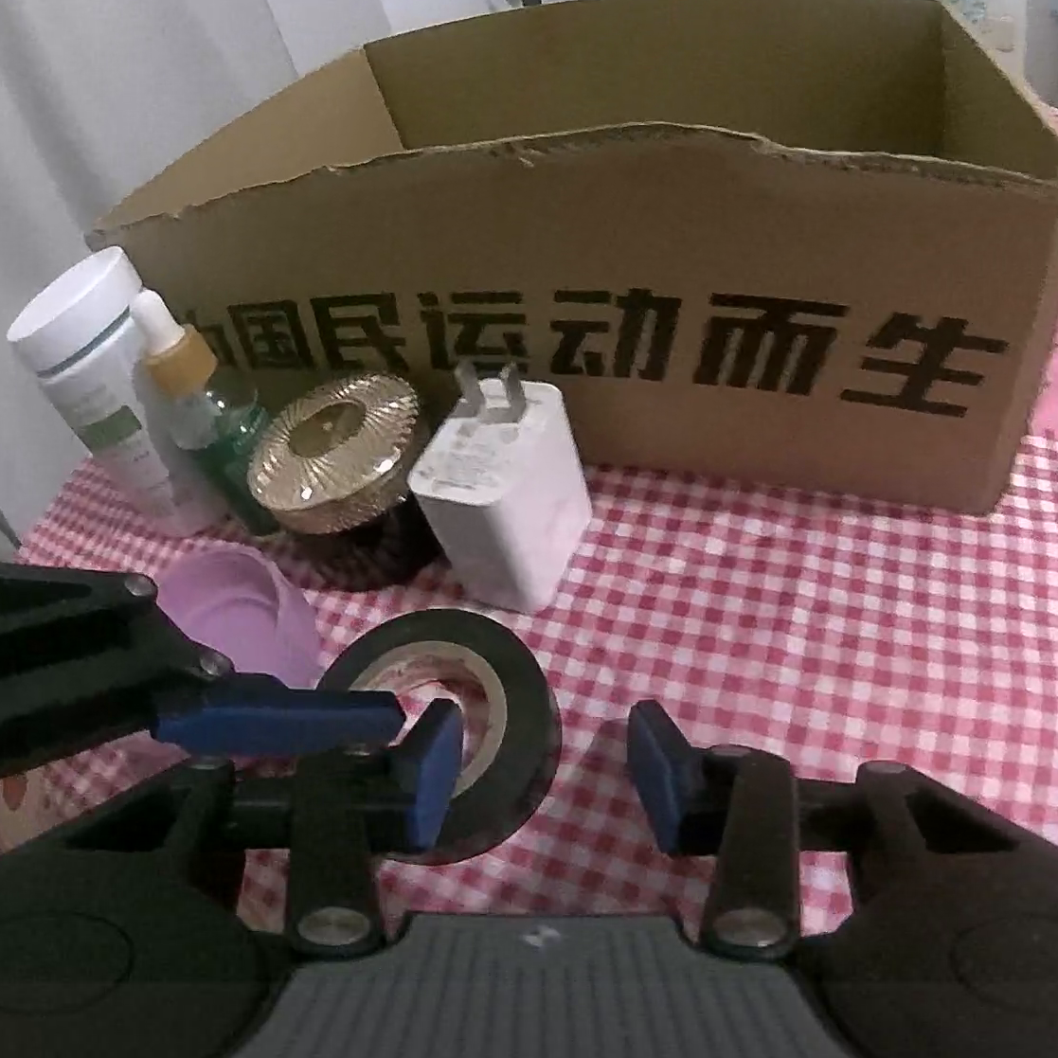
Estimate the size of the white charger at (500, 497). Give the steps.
True size ~ 5.8 cm
Opposite edges: (461, 583), (552, 386)
Size in the image = sqrt((552 - 461)**2 + (583 - 386)**2) = 217 px
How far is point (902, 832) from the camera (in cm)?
7.0
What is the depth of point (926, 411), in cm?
15.6
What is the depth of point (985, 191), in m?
0.104
